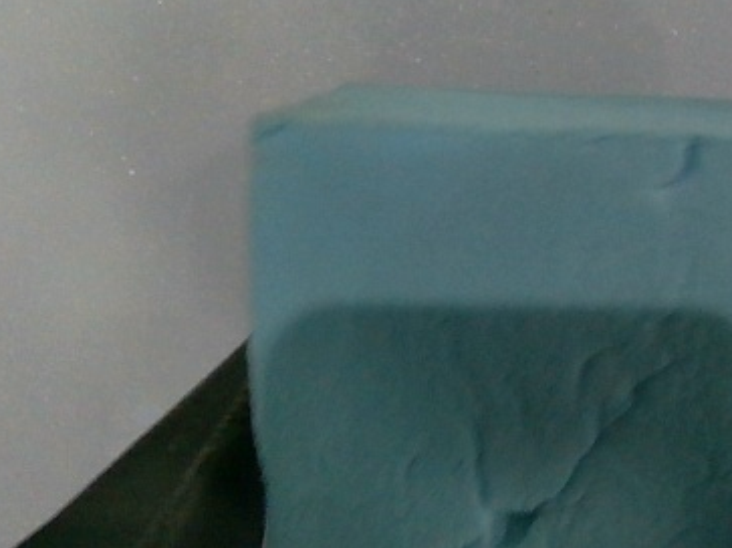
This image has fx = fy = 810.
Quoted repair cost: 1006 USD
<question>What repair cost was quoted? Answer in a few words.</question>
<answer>1006 USD</answer>
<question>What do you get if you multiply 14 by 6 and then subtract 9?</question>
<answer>Multiplying 14 by 6 gives 84, and subtracting 9 leaves 75.</answer>
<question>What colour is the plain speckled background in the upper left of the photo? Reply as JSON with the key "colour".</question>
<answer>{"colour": "grey"}</answer>
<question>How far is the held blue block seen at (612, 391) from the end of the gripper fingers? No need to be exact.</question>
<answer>0.04 meters</answer>
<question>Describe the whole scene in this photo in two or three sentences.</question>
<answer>A blue, block-shaped object with a creased, uneven face fills much of the right side of the view, and a shadow darkens its lower part. Behind it is a plain grey surface with tiny bright specks. A dark area cuts diagonally across the lower left corner.</answer>
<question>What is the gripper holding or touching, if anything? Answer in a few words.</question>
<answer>Can't tell; no contact clearly visible</answer>
